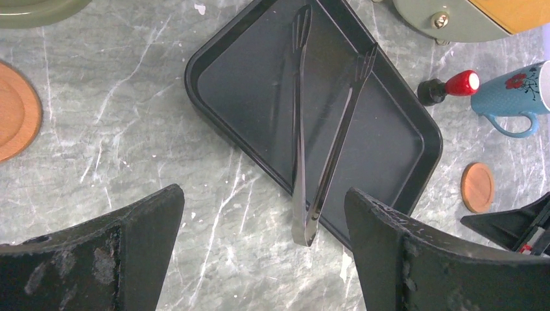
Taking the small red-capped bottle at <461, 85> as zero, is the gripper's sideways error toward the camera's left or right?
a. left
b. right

a.

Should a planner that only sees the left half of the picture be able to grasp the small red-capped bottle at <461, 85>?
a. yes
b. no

b.

